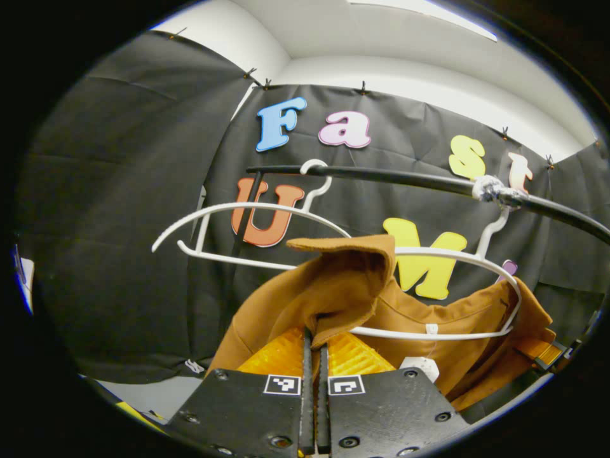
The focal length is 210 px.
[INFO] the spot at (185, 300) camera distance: 31.5 in
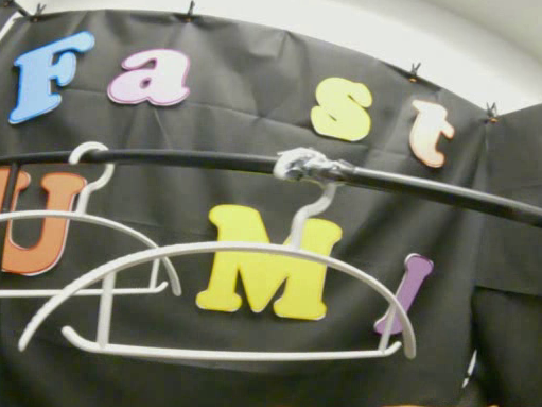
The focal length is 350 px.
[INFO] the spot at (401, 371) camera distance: 32.1 in
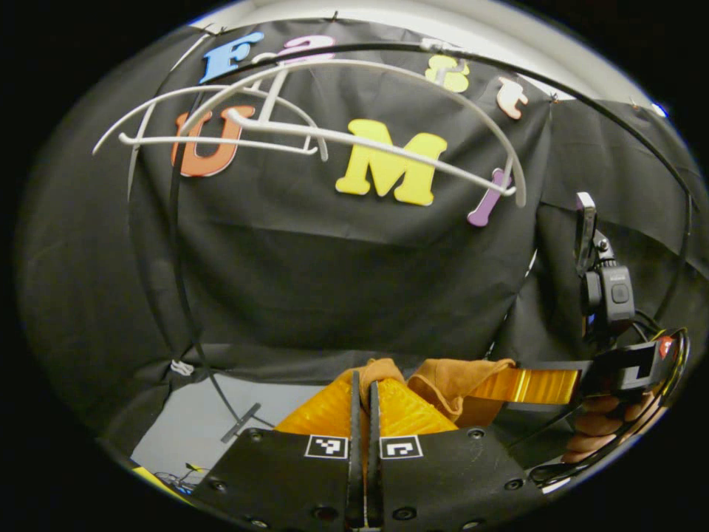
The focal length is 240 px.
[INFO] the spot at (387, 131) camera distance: 25.0 in
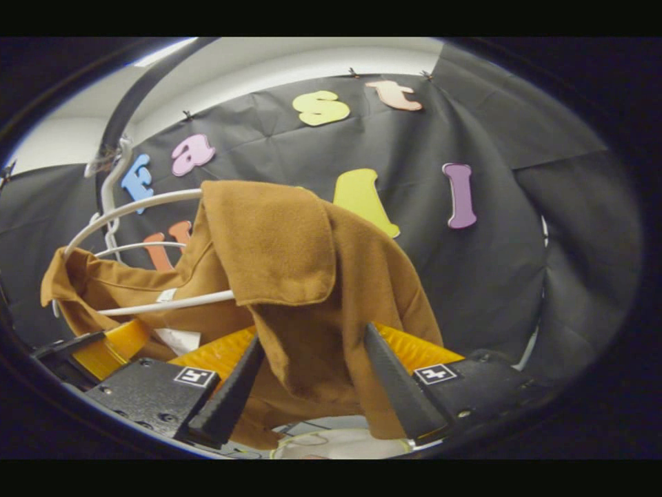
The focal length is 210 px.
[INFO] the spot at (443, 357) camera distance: 3.4 in
